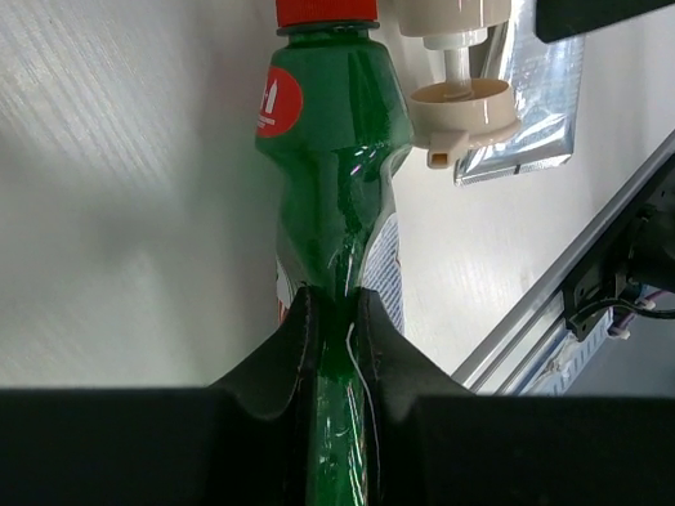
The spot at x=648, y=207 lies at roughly 16 in from the camera.
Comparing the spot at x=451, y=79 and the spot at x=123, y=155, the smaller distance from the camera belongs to the spot at x=123, y=155.
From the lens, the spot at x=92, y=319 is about 7 in away.
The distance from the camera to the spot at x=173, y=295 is 7 in.
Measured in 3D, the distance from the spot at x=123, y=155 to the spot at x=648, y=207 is 16 in.
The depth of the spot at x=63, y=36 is 5 in.
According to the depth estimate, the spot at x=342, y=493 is 5 in from the camera.
